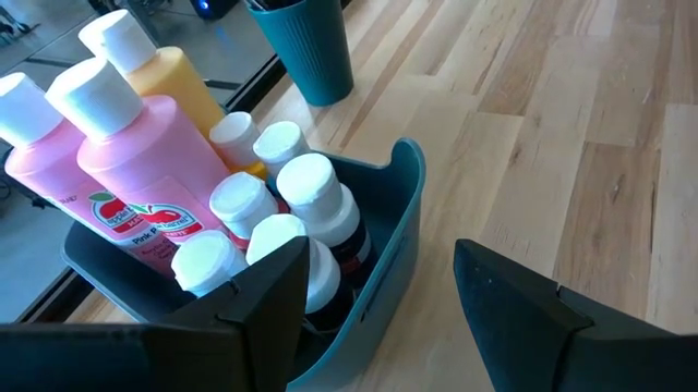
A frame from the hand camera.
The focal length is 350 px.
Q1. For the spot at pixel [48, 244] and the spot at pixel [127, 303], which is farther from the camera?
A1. the spot at pixel [48, 244]

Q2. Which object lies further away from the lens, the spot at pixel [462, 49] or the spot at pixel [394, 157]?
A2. the spot at pixel [462, 49]

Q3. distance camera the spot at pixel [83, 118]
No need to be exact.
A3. about 14 cm

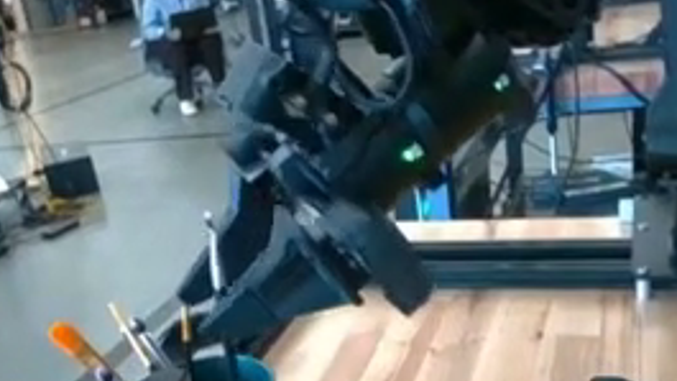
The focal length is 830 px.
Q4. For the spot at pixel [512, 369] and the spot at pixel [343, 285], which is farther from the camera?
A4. the spot at pixel [512, 369]

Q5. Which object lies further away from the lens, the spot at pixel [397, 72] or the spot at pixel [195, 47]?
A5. the spot at pixel [195, 47]

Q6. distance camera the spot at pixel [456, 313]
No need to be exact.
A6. about 74 cm

